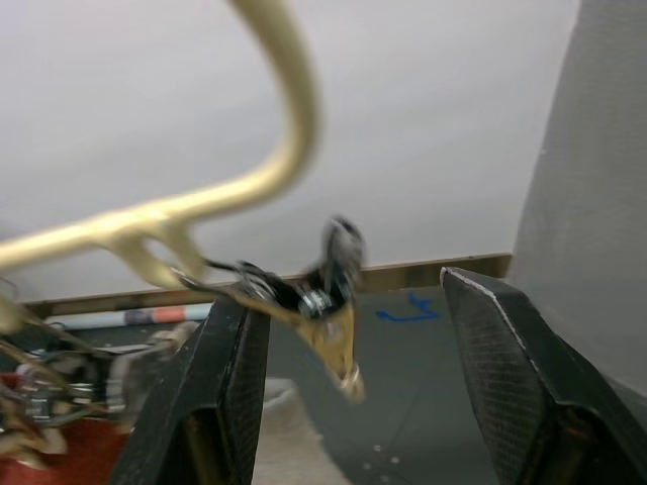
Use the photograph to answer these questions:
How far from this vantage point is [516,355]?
68 mm

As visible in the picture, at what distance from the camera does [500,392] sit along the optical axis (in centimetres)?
7.3

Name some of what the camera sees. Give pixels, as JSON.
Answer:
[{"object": "free metal clip", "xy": [340, 294]}]

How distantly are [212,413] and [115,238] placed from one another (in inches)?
1.34

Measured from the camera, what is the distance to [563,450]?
61 millimetres

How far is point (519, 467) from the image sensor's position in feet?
0.22

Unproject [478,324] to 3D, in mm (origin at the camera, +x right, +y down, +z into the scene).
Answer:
(33, 18, 83)

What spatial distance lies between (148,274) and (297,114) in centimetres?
4.2

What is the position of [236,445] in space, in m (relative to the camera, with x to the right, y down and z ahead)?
(-0.015, 0.035, 0.066)

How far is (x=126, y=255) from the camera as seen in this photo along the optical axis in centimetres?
7.1

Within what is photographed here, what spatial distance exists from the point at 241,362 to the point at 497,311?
4.9 cm

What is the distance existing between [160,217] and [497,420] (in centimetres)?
7.2

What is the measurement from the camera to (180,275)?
0.08 meters

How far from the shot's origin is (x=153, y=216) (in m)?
0.07

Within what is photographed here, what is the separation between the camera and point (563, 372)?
0.206ft
